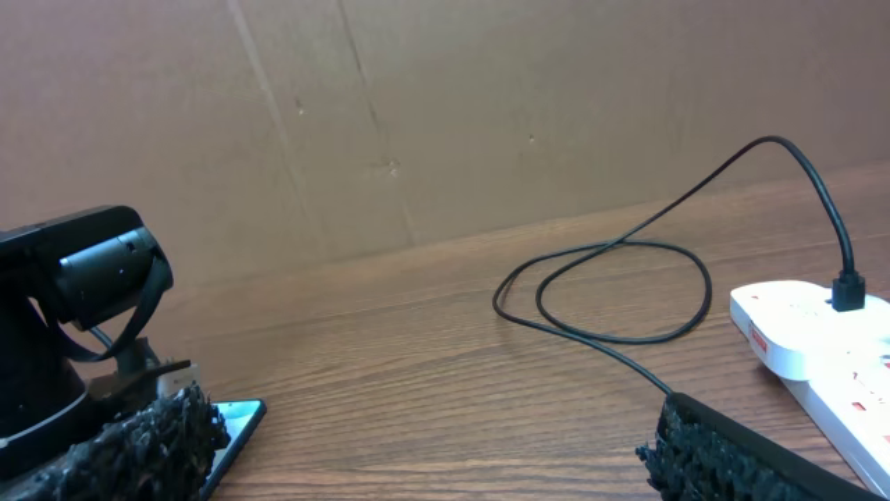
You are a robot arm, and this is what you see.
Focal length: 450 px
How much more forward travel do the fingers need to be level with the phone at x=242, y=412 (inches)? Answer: Approx. 9.0 inches.
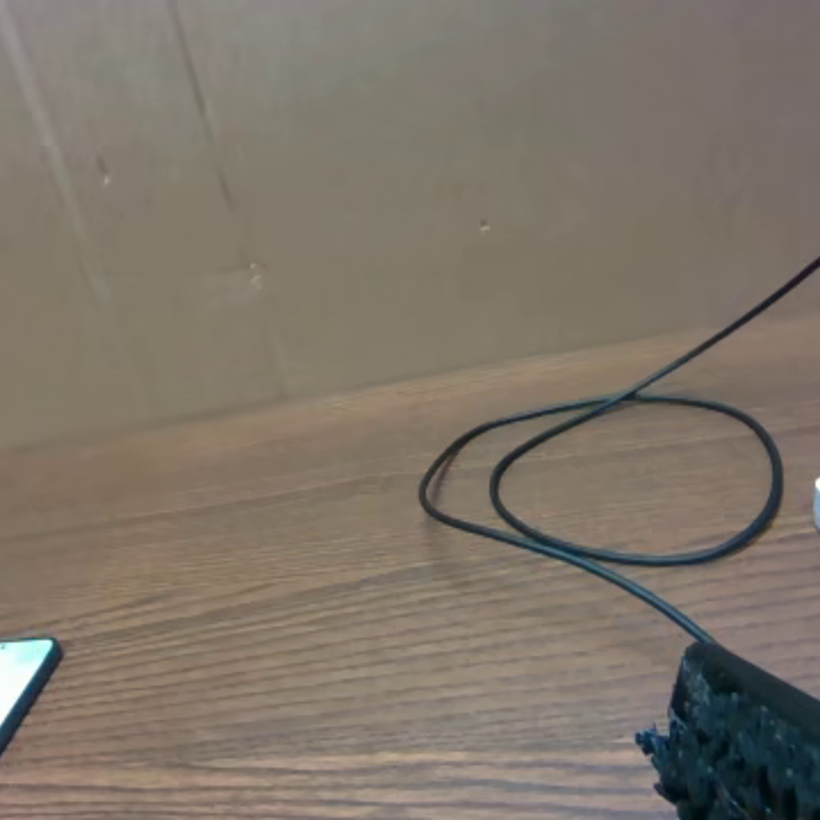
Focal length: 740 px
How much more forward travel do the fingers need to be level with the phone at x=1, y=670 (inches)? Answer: Approx. 9.3 inches.
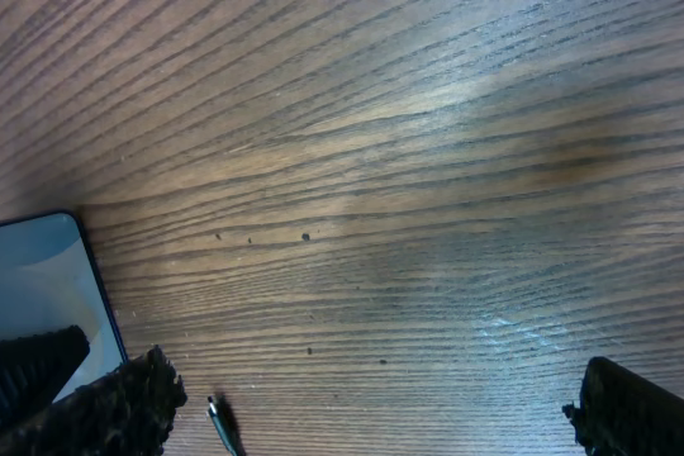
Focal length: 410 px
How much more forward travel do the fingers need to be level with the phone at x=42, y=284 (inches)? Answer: Approx. 4.0 inches.
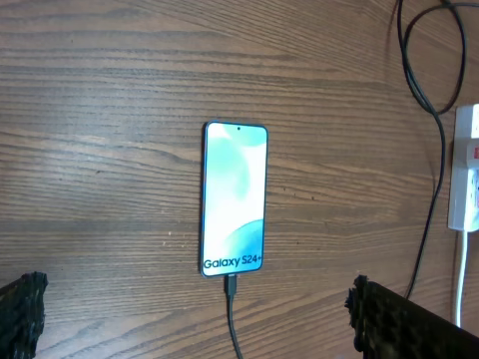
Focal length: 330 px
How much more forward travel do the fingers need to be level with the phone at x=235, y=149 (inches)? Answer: Approx. 9.7 inches.
